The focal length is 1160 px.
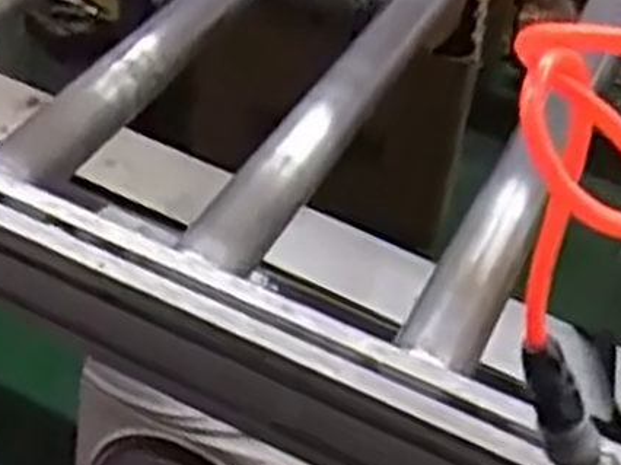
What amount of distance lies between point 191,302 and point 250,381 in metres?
0.055

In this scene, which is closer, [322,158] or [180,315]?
[180,315]

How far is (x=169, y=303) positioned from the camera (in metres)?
0.663

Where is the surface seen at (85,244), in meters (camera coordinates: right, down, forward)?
(-0.132, 0.006, 0.681)

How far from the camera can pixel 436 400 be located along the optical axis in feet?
2.076

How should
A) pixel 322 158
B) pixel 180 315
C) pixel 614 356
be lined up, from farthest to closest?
pixel 614 356
pixel 322 158
pixel 180 315

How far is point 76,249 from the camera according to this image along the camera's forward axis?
0.679 metres

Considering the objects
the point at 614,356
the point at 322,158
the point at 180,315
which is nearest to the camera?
the point at 180,315

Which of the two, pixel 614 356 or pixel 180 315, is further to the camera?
pixel 614 356

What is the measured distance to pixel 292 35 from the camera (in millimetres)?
1547

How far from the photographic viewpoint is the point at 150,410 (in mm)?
1136

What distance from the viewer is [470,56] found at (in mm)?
1589

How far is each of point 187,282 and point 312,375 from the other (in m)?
0.092

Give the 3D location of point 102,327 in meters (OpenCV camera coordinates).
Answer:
(-0.124, 0.055, 0.697)

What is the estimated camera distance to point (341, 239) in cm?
106.6

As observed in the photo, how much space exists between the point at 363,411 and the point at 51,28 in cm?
157.3

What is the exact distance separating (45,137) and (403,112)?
0.881m

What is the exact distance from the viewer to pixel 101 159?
107.7 centimetres

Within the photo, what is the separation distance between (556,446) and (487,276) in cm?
20.3

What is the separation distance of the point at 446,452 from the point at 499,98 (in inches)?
58.78

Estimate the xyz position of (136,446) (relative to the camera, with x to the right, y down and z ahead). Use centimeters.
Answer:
(-17.0, 20.6, 115.4)

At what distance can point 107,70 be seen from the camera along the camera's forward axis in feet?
2.705
